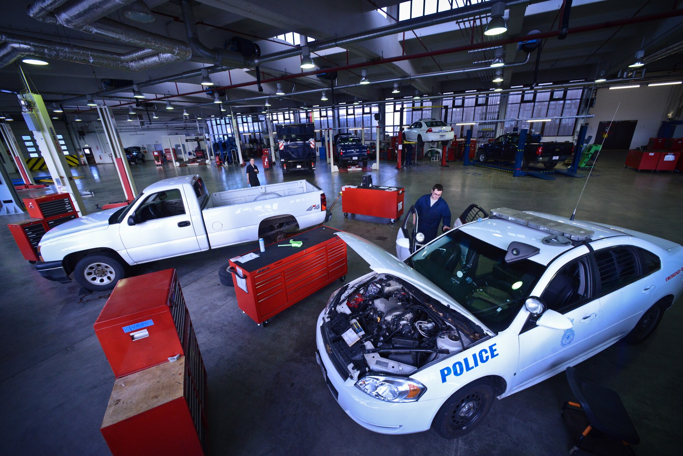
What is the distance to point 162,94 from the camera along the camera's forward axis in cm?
1478

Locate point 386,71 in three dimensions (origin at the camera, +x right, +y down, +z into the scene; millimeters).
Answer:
(2823, -9735, 16672)

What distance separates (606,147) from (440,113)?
1458 centimetres

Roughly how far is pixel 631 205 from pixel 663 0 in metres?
6.61

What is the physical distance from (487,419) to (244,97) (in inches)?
904

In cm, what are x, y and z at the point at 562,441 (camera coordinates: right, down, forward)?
(184, 178, 222)

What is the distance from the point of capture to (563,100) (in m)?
21.0

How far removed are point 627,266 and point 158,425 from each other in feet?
13.8

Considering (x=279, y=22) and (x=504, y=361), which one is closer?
(x=504, y=361)

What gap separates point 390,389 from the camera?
1974 mm

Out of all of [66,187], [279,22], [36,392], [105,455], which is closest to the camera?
[105,455]

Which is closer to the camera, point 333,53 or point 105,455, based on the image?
point 105,455

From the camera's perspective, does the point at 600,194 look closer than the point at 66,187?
No

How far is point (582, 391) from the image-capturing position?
2.16 m

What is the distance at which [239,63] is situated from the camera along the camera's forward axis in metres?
8.57

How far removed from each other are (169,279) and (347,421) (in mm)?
2065

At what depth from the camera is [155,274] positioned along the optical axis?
250 cm

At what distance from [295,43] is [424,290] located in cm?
1231

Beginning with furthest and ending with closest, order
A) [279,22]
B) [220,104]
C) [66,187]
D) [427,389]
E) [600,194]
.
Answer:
1. [220,104]
2. [600,194]
3. [66,187]
4. [279,22]
5. [427,389]

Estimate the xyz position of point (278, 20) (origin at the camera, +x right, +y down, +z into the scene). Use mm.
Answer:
(-1429, -4702, 6062)

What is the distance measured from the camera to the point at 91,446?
7.73 feet

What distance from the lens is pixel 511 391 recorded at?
232 centimetres

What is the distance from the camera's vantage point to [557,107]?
21.4 m
